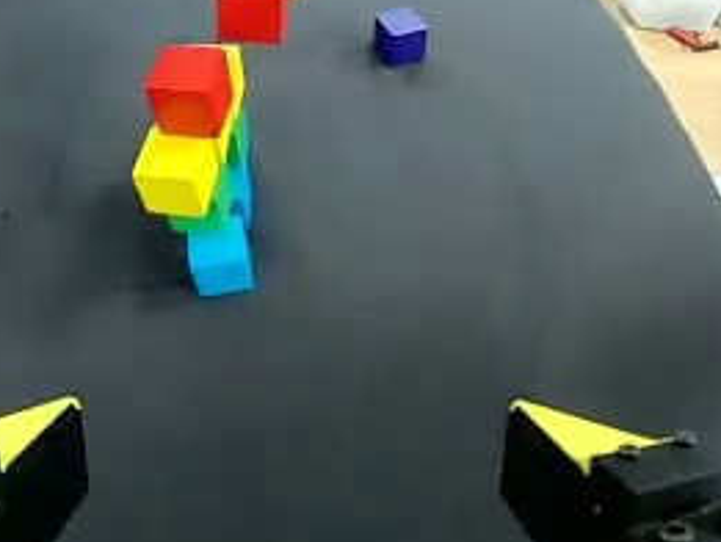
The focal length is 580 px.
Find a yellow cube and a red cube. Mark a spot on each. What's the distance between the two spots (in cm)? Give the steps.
Yellow cube: pixel (175, 170), depth ~ 25.6 cm
Red cube: pixel (189, 87), depth ~ 24.4 cm
Difference across the image ~ 3.6 cm
Depth difference = 25.6 - 24.4 = 1.2 cm
Straight-line distance = sqrt(difference across the image**2 + depth difference**2) = sqrt(3.6**2 + 1.2**2) = 3.8 cm
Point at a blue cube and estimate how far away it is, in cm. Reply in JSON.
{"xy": [219, 253], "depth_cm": 29.7}
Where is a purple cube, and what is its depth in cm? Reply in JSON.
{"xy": [404, 34], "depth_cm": 40.2}
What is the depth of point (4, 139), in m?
0.402
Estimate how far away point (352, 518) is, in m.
0.238
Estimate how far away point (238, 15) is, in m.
0.259
